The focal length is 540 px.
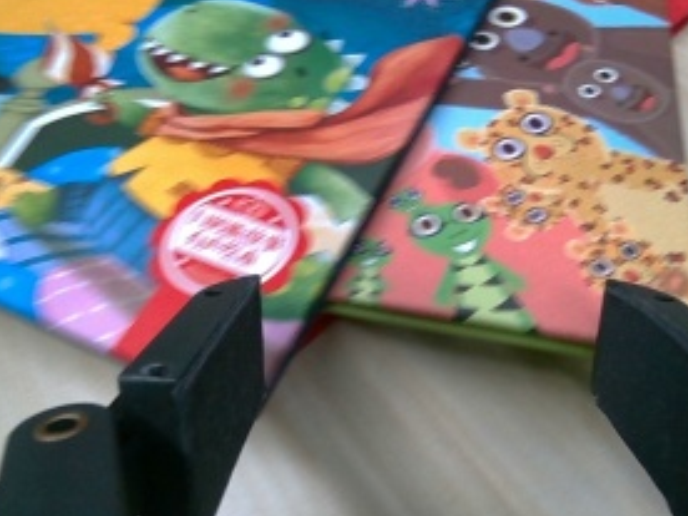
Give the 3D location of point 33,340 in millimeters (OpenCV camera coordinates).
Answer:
(-92, 25, 165)

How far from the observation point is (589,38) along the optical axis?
0.559 feet

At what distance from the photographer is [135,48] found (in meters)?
0.175

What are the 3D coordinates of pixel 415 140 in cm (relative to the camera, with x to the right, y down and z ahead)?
(2.0, -3.2, 15.0)

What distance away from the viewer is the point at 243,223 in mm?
136

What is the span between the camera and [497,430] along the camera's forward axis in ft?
0.443

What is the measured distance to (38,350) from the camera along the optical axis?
0.535ft

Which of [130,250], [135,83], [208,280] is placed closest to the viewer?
[208,280]

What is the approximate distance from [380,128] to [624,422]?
0.096 m

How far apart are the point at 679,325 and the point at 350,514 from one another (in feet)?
0.287

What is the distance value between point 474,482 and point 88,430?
9.6 cm

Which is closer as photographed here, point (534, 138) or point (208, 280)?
point (208, 280)

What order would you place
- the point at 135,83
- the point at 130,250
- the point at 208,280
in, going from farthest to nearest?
the point at 135,83, the point at 130,250, the point at 208,280

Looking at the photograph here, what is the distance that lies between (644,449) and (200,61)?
0.155m

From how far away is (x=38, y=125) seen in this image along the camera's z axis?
16.0cm

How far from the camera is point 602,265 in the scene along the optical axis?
12.3cm

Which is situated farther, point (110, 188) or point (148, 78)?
point (148, 78)

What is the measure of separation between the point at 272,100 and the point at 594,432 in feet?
0.408

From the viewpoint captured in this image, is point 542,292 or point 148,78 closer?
point 542,292

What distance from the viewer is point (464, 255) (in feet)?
0.420

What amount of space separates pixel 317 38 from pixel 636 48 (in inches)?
3.95

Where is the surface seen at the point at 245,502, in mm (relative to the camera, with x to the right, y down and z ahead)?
(-24, 60, 132)

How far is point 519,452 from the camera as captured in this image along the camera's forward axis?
5.16 inches
